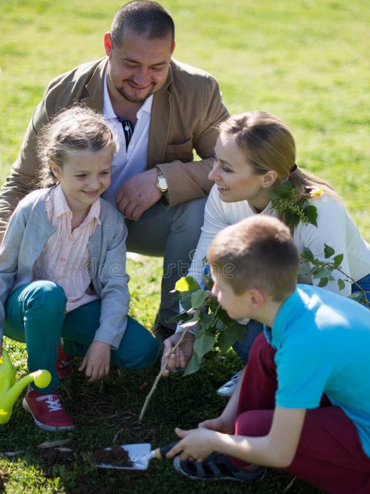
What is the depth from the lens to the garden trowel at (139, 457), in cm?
262.5
